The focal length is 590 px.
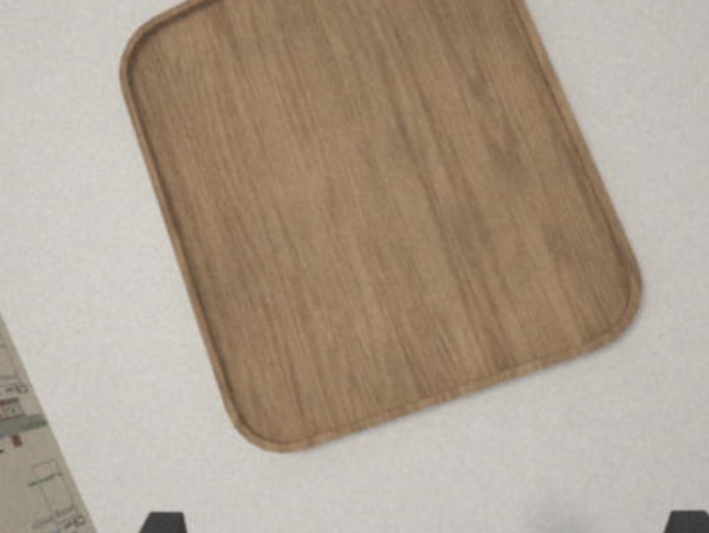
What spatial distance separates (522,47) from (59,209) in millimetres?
334

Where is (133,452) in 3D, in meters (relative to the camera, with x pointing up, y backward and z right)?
(-0.127, -0.398, -0.151)

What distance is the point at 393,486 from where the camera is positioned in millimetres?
363

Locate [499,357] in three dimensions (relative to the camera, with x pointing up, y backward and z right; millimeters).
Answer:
(-55, -355, 87)

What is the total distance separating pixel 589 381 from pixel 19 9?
0.479 metres

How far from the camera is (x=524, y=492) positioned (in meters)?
0.349

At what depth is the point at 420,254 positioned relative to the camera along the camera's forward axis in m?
0.369

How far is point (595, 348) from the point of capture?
338mm

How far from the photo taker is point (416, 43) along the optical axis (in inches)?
14.99

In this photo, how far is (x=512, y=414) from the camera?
35.4 centimetres

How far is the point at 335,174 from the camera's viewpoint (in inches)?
15.11

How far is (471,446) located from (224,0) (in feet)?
1.105

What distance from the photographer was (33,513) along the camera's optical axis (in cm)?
64.8

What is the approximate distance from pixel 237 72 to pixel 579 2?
22.1cm

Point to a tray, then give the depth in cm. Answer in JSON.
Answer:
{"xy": [373, 185], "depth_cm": 37.9}
